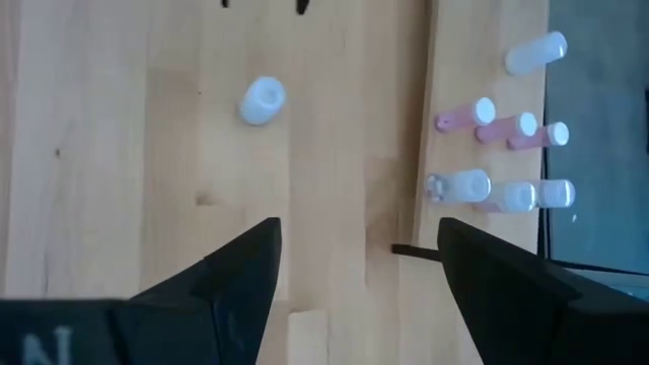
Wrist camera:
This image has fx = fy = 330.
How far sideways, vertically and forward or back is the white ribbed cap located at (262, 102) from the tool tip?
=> Move 6.6 centimetres to the left, 1.8 centimetres up and 19.8 centimetres forward.
